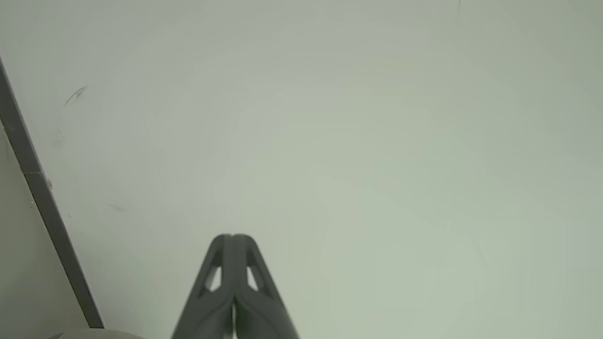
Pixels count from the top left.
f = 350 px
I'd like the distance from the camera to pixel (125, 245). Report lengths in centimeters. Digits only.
54.8
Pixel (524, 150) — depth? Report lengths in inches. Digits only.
20.2
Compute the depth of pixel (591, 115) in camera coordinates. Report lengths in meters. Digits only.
0.503
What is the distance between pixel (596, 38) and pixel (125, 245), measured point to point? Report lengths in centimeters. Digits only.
70.2
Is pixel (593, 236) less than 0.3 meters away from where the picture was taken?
No.
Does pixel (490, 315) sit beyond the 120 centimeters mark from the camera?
No.
